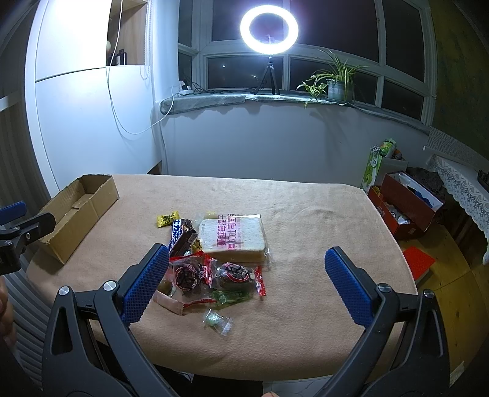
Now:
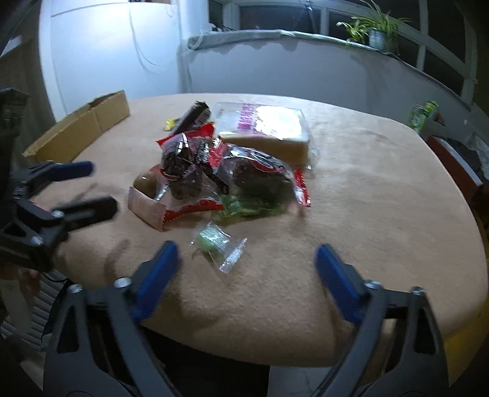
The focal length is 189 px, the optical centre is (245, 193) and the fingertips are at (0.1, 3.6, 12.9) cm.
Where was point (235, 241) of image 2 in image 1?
[226, 319]
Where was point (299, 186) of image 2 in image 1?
[258, 282]
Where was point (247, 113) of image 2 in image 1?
[221, 227]
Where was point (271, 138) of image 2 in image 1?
[239, 250]
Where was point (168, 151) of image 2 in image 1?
[178, 271]
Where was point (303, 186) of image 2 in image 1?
[261, 281]
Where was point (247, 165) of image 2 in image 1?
[227, 279]
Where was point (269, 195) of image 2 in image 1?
[241, 289]
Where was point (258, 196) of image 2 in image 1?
[235, 290]
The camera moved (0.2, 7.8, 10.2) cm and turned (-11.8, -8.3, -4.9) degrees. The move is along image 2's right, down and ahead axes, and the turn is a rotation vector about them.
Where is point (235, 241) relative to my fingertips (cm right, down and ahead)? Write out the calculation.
Same point in image 1: (226, 319)
Lens distortion: too large to triangulate
Depth ≈ 12.7 cm
Right of the camera = (x - centre x) * depth / focal length = (235 - 245) * 12.7 / 189 = -0.7 cm
Down from the camera = (y - centre y) * depth / focal length = (241 - 193) * 12.7 / 189 = 3.2 cm
From the fingertips = (right, down, depth) - fingertips = (-0.7, 3.2, 12.7) - (0.1, 3.6, 12.9) = (-0.8, -0.4, -0.2) cm
Between the fingers? yes
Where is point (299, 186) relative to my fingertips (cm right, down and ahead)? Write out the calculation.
Same point in image 1: (258, 282)
Lens distortion: too large to triangulate
Depth ≈ 14.6 cm
Right of the camera = (x - centre x) * depth / focal length = (299 - 245) * 14.6 / 189 = 4.2 cm
Down from the camera = (y - centre y) * depth / focal length = (186 - 193) * 14.6 / 189 = -0.5 cm
From the fingertips = (right, down, depth) - fingertips = (4.2, -0.5, 14.6) - (0.1, 3.6, 12.9) = (4.1, -4.1, 1.7) cm
Between the fingers? no
